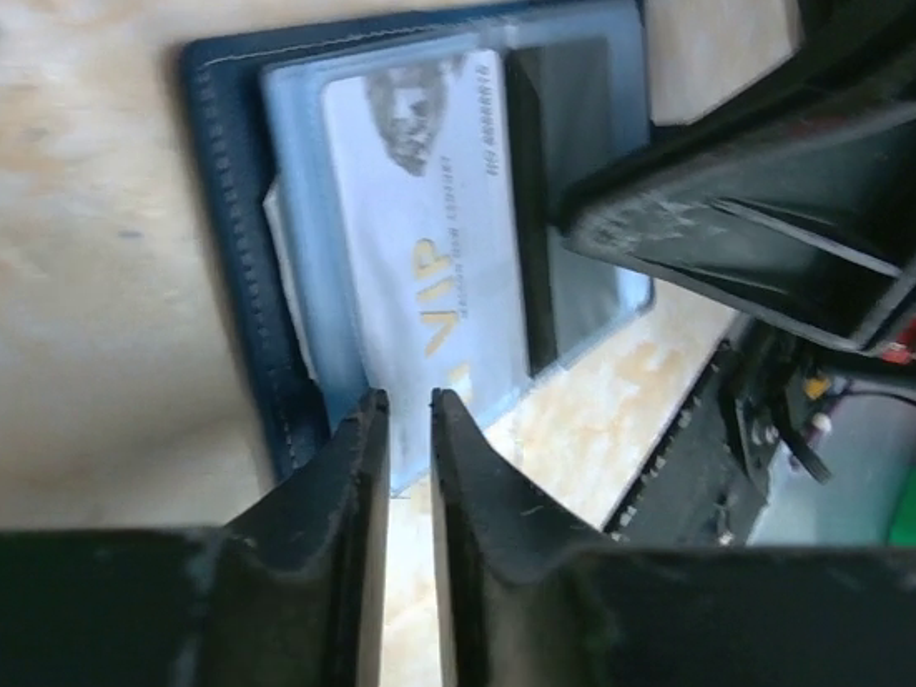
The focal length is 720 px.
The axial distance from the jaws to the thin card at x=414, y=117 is 1.8 inches.
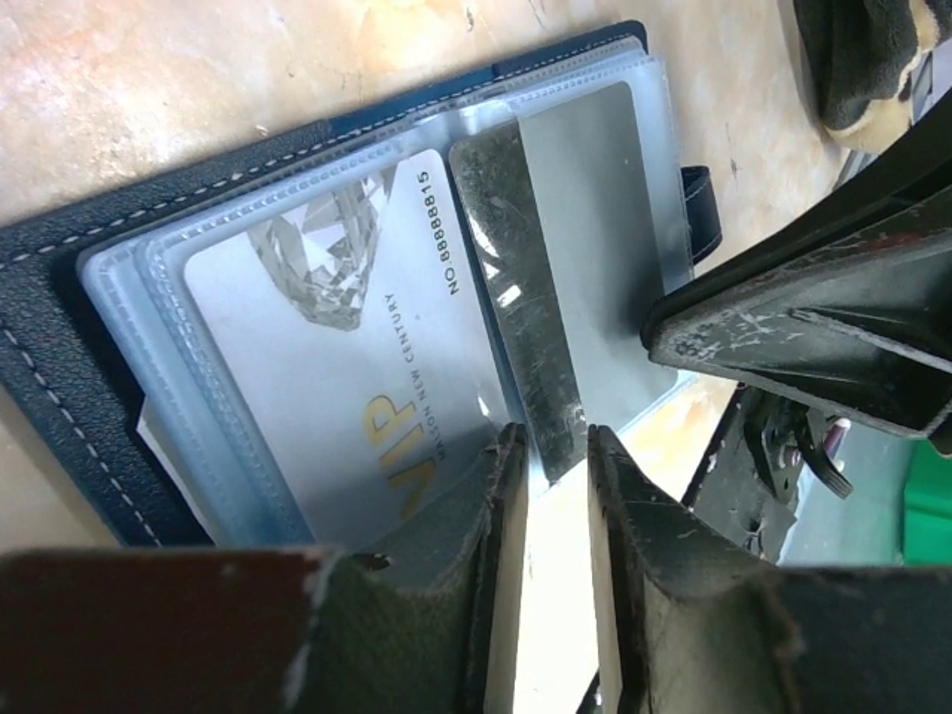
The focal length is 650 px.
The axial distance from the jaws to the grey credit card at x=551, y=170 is 1.7 inches.
